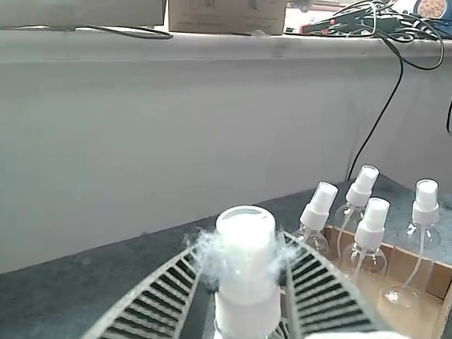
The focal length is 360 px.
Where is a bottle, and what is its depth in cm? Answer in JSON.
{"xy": [364, 259], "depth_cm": 32.5}
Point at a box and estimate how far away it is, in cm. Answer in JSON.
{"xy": [194, 16], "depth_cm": 47.3}
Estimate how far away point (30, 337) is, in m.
0.350
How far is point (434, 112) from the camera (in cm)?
80.5
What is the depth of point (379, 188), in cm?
69.1
